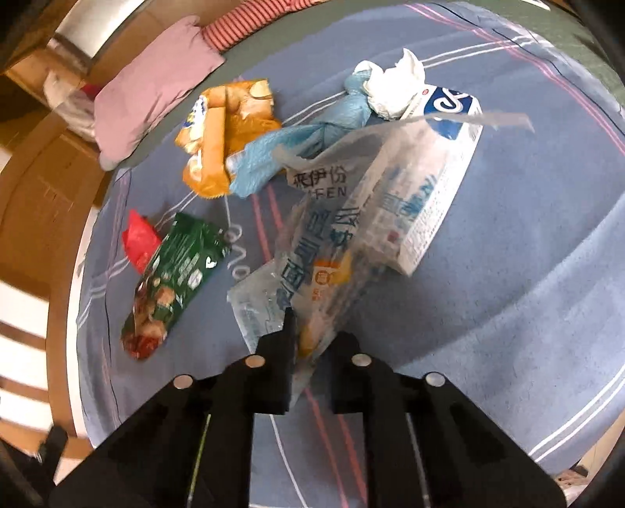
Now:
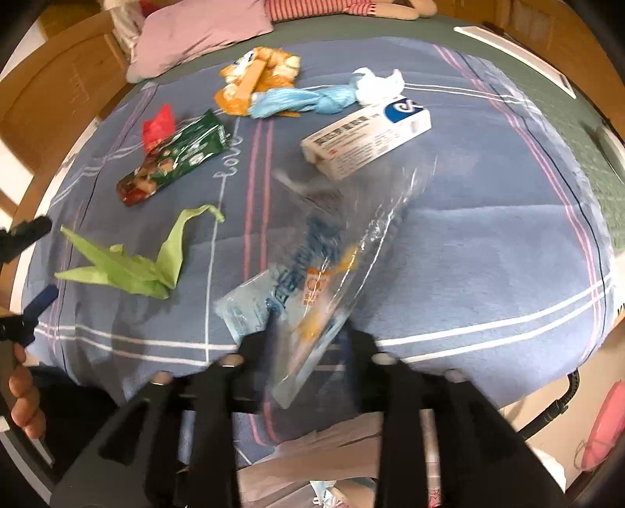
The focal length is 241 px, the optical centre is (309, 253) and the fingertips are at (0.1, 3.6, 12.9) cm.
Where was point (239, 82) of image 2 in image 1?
[202, 147]
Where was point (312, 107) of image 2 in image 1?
[318, 146]
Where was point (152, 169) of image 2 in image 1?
[150, 308]
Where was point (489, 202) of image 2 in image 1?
[589, 224]
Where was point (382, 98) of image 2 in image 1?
[410, 99]
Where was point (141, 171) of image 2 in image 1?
[139, 314]
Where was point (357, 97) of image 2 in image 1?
[374, 108]
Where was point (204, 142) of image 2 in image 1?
[194, 254]
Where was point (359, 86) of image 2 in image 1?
[370, 90]
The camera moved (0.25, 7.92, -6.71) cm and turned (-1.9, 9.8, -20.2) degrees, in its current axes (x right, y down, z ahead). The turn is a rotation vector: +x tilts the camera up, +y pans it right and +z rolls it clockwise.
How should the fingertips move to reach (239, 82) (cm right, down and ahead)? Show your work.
Match in image 1: (202, 147)
Lens distortion: too large to triangulate
Depth ≈ 21.7 cm
Right of the camera ≈ -8.1 cm
Down from the camera ≈ -19.8 cm
From the fingertips = (right, down, depth) − fingertips = (-8.1, -19.8, 21.7) − (0.1, 3.6, 12.9) = (-8.2, -23.4, 8.8) cm
Would closing now pinch that exact spot? no
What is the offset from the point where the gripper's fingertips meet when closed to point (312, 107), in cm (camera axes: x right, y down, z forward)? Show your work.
Match in image 1: (318, 146)
Lens distortion: too large to triangulate
Depth ≈ 22.7 cm
Right of the camera ≈ 0.4 cm
Down from the camera ≈ -15.9 cm
From the fingertips = (right, down, depth) − fingertips = (0.4, -15.9, 22.7) − (0.1, 3.6, 12.9) = (0.3, -19.5, 9.8) cm
Would closing now pinch that exact spot? no
